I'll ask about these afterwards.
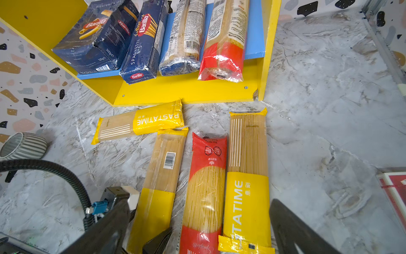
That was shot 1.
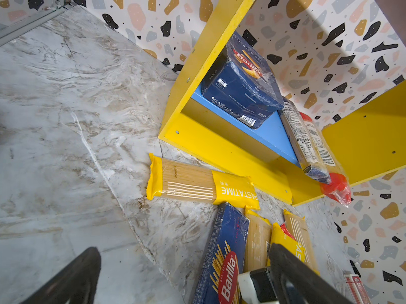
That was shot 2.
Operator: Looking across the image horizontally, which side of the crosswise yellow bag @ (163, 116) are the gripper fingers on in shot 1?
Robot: Right.
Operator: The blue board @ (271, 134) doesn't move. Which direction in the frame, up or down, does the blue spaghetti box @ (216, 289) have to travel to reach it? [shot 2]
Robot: Up.
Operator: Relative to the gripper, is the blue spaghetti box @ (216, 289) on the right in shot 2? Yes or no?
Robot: Yes.
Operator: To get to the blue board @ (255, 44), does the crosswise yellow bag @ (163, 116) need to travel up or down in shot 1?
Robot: Up.
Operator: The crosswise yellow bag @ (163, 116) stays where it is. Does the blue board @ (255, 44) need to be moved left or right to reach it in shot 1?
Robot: Left.
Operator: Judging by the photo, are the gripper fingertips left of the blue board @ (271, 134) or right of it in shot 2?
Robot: Left.
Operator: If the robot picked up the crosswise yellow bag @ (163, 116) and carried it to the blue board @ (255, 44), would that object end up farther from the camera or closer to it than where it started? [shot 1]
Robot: Closer.
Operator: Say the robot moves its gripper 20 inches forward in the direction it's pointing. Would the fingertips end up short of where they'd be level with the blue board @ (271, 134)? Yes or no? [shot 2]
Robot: No.
